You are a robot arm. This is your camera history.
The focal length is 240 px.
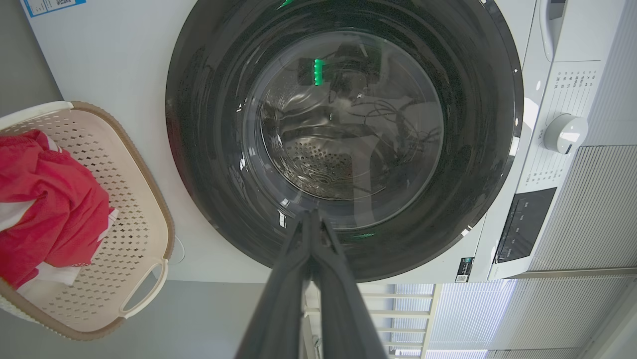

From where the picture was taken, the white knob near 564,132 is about 29.1 cm away.
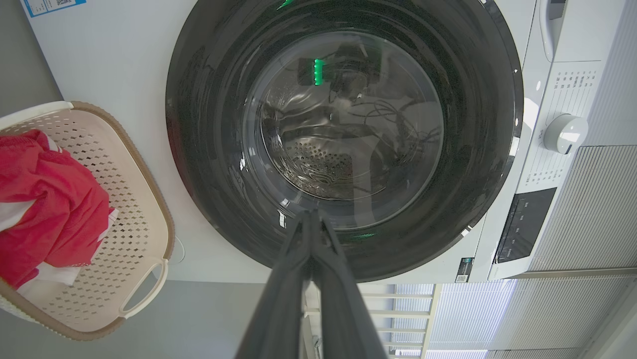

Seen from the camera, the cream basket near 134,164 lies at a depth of 37.1 cm.
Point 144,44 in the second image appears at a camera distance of 30.7 cm.
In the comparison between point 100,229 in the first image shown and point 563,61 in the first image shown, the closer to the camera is point 563,61 in the first image shown.
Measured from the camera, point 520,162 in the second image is 32.4 cm away.
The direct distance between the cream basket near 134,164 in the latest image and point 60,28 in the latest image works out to 21.0 cm.
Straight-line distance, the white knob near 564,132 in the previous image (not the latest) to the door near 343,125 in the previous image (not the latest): 28.1 cm.
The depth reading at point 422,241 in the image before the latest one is 36.5 cm.
